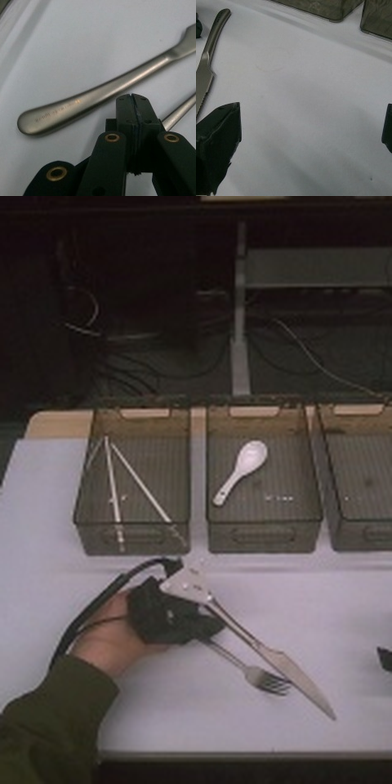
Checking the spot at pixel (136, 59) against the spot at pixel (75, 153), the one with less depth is the spot at pixel (75, 153).
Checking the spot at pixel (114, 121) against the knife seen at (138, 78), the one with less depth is the spot at pixel (114, 121).
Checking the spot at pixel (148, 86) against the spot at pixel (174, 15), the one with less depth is the spot at pixel (148, 86).
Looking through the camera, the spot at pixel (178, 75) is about 12.3 cm away.
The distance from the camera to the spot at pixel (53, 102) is 12.2 cm.
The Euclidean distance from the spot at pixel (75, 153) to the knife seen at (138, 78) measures 6.4 cm.
